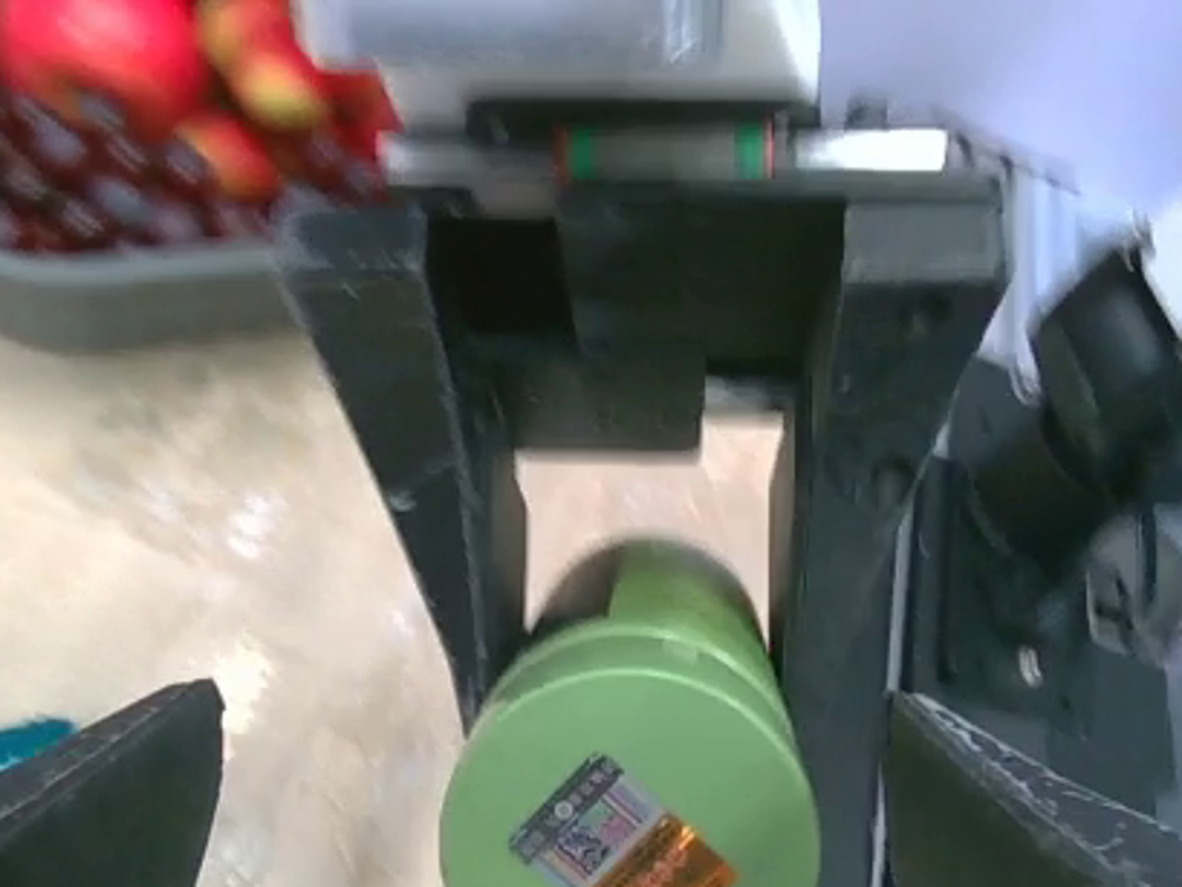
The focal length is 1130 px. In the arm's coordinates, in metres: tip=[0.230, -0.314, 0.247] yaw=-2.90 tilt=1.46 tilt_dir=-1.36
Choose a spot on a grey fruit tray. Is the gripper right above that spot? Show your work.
Grey fruit tray: pixel (99, 301)
Where the gripper would land: (545, 720)
Error right in the picture: about -0.125 m
Error up in the picture: about 0.223 m
Picture right, in the arm's axes = (cos(yaw), sin(yaw)) = (cos(-2.90), sin(-2.90)) = (-0.971, -0.239)
Picture up, in the arm's axes = (-sin(yaw), cos(yaw)) = (0.239, -0.971)
Move = error right * picture right + error up * picture up = -0.125 * (-0.971, -0.239) + 0.223 * (0.239, -0.971) = (0.175, -0.187) m
Goal = tip + move = (0.230, -0.314) + (0.175, -0.187) = (0.405, -0.501) m
Length of the move = sqrt(0.175^2 + (-0.187)^2) = 0.256 m
Lined up (within 0.02 m)? 0.256 >= 0.02, so no
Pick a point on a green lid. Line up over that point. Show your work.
Green lid: pixel (631, 830)
Where the gripper would land: (545, 720)
Error right in the picture: about 0.012 m
Error up in the picture: about -0.013 m
Picture right, in the arm's axes = (cos(yaw), sin(yaw)) = (cos(-2.90), sin(-2.90)) = (-0.971, -0.239)
Picture up, in the arm's axes = (-sin(yaw), cos(yaw)) = (0.239, -0.971)
Move = error right * picture right + error up * picture up = 0.012 * (-0.971, -0.239) + (-0.013) * (0.239, -0.971) = (-0.015, 0.010) m
Goal = tip + move = (0.230, -0.314) + (-0.015, 0.010) = (0.215, -0.304) m
Length of the move = sqrt((-0.015)^2 + 0.010^2) = 0.018 m
Already lined up (within 0.02 m)? 0.018 < 0.02, so yes
